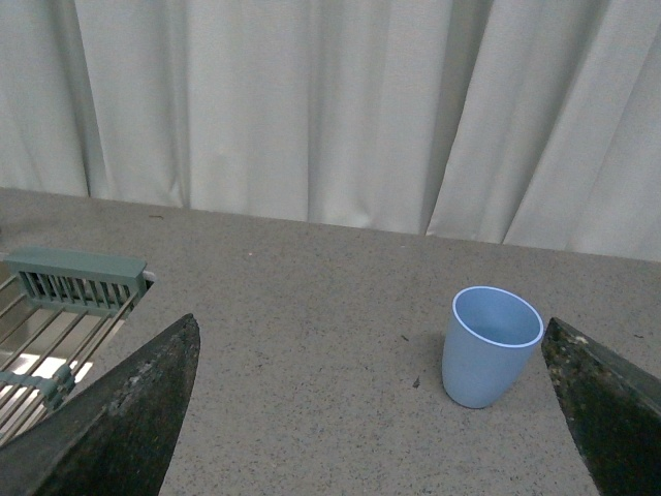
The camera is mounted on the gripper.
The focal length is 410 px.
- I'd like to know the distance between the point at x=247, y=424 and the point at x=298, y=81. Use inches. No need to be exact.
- approximately 18 inches
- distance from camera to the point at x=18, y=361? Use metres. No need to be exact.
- approximately 0.48 metres
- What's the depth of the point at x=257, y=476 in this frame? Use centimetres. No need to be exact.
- approximately 33 centimetres
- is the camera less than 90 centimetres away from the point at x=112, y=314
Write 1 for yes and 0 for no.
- 1
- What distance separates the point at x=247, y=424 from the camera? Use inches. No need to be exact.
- approximately 15 inches
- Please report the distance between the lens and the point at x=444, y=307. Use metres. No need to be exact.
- approximately 0.53 metres
